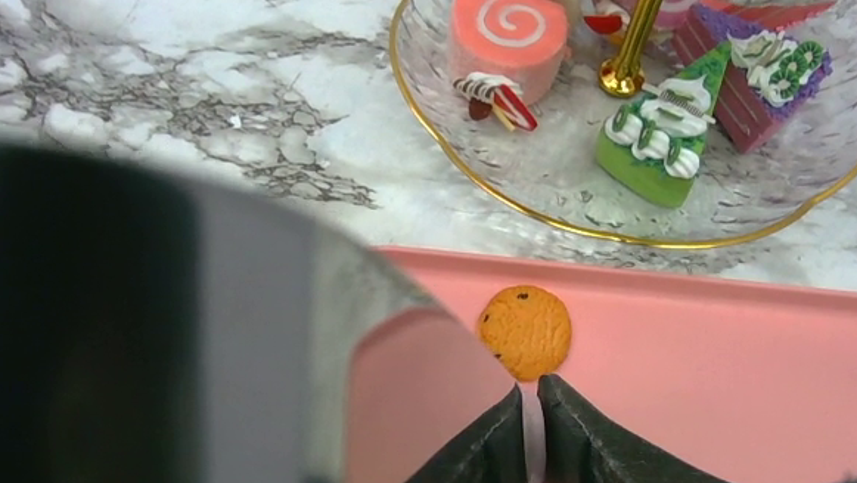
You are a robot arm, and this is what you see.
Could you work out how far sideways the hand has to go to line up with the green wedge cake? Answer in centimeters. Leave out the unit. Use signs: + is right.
8.9
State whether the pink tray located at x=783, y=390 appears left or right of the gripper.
right
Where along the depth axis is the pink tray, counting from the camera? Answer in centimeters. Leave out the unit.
25.0
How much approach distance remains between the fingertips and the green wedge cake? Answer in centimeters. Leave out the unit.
13.5
